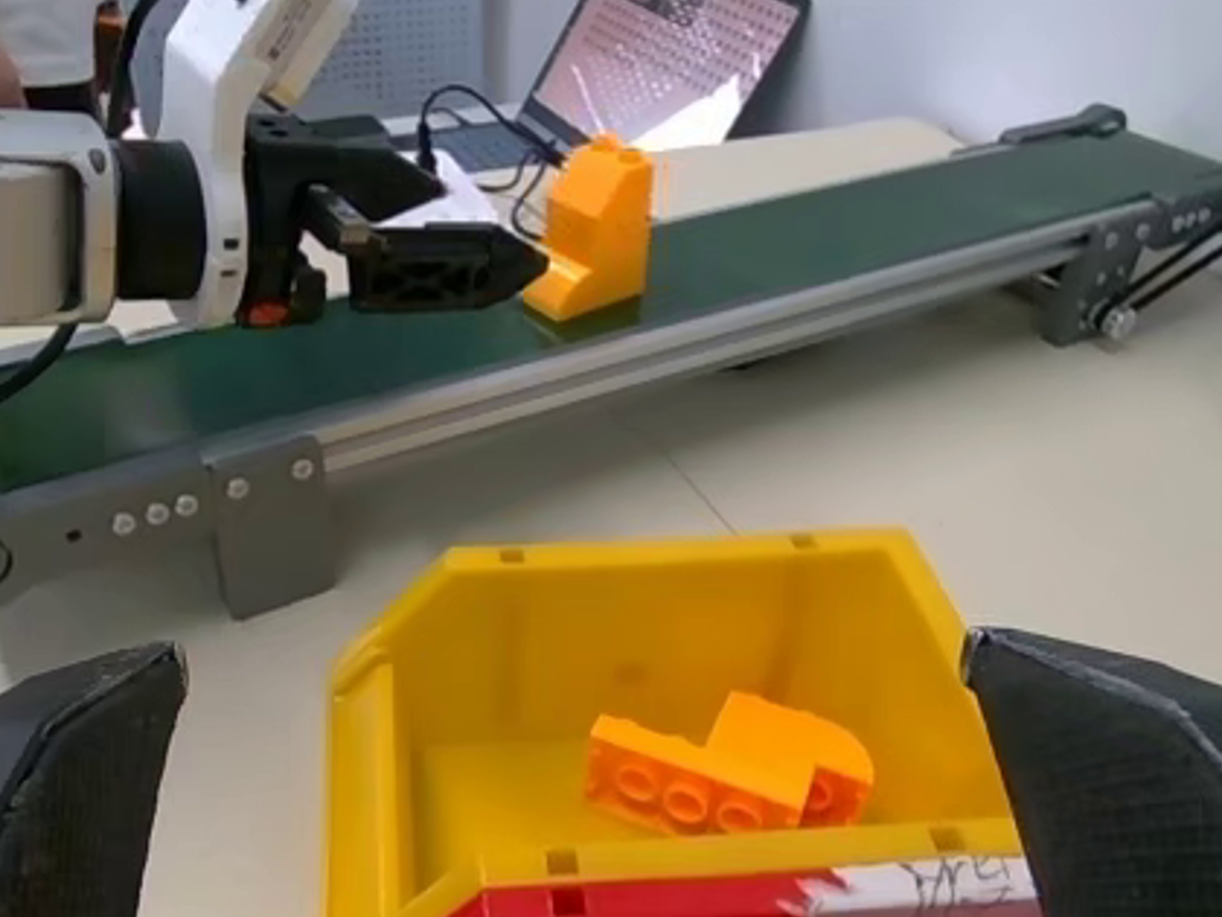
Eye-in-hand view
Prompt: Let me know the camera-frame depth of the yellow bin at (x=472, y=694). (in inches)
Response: 14.7 in.

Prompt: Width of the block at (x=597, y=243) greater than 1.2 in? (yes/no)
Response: yes

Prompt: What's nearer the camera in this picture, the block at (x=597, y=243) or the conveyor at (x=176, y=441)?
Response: The nearer one is the conveyor.

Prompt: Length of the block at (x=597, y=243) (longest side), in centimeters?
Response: Probably 6.6 cm.

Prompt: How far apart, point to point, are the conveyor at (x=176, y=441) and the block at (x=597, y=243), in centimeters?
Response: My estimate is 18.4 cm.

